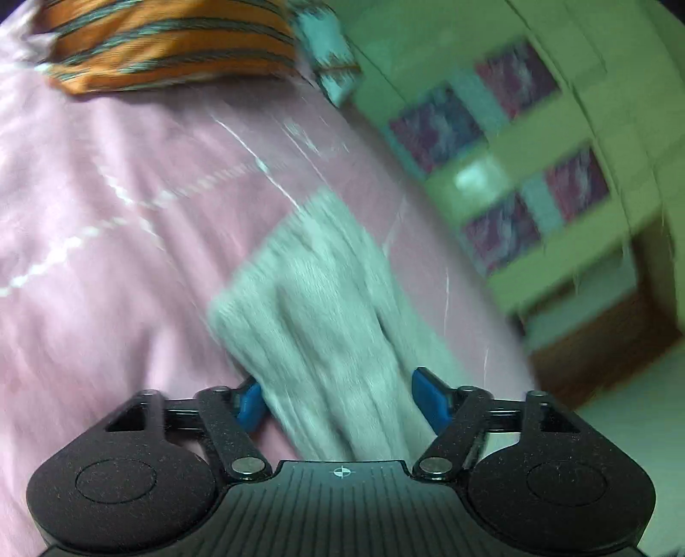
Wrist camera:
The point at (436, 154) is how far from the camera in m? No need to be exact. Answer: 1.6 metres.
What's the length of the vector from the point at (588, 259) to the point at (576, 379) in m? No need to be exact. Answer: 1.2 metres.
Work out which of the point at (576, 379) and the point at (564, 199) is closer to the camera. Answer: The point at (564, 199).
Give me the depth of the point at (588, 259). I need it in m. No need to be exact. Answer: 1.7 metres.
Looking at this photo, what's the depth of the point at (333, 136) in m? No need to be exact. Answer: 0.5 metres.
Please tell me the depth of the point at (465, 363) as seen from the camera. I need it in m. No need to be exact. Answer: 0.4 metres.
